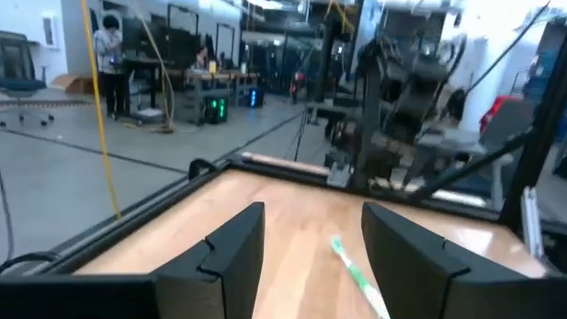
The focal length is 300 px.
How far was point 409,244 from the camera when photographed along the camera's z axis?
0.240ft

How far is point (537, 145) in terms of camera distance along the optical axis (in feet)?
2.094

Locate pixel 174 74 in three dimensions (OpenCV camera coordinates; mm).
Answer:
(-1727, -1350, 4695)

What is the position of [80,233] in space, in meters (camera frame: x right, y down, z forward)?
(-1.249, 0.457, 1.818)

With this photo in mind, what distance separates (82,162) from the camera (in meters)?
2.888

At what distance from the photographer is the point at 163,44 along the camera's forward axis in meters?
4.523

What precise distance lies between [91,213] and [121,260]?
1964 mm

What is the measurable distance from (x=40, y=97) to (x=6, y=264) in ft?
14.554

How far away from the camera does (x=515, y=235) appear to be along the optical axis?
2.177 ft

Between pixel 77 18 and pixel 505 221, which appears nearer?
pixel 505 221

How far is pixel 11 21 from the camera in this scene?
4.494 m

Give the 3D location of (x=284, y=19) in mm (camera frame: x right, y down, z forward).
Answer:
(15, -2471, 5248)

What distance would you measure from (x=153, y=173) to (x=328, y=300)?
277.4cm

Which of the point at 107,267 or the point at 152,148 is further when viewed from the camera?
the point at 152,148

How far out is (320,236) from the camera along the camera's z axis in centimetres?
56.4

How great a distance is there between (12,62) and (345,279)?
5149 millimetres

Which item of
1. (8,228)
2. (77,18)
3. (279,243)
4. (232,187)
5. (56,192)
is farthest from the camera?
(77,18)

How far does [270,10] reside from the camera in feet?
17.155

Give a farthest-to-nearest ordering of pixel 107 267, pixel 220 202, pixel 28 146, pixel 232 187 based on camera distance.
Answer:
pixel 28 146
pixel 232 187
pixel 220 202
pixel 107 267

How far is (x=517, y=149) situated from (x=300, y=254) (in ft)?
1.835

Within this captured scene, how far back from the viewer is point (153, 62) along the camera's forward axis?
442.3cm

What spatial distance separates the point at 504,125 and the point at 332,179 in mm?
1780

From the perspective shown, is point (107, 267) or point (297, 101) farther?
point (297, 101)
